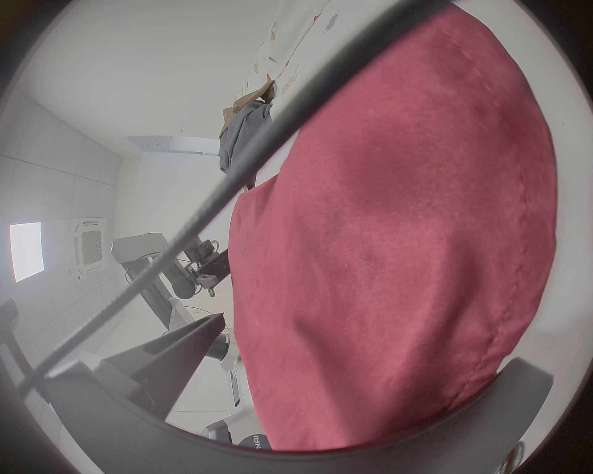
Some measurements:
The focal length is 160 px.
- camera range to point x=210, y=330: 2.9 inches
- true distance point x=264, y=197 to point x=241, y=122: 17.2 inches
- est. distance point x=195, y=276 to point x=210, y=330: 13.0 inches
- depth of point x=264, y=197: 6.0 inches
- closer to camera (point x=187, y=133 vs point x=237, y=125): Point x=237, y=125
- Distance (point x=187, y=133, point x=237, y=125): 79.5 inches
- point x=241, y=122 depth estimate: 16.4 inches
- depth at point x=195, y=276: 13.4 inches
